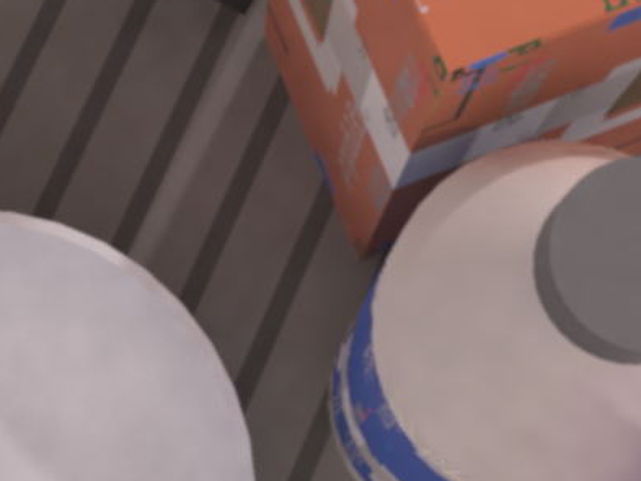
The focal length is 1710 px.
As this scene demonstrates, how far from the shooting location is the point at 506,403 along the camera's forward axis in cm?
29.3

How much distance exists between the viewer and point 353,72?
370 millimetres

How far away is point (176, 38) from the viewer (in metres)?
0.468

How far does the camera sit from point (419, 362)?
1.002ft

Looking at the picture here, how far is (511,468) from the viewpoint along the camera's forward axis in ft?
0.998
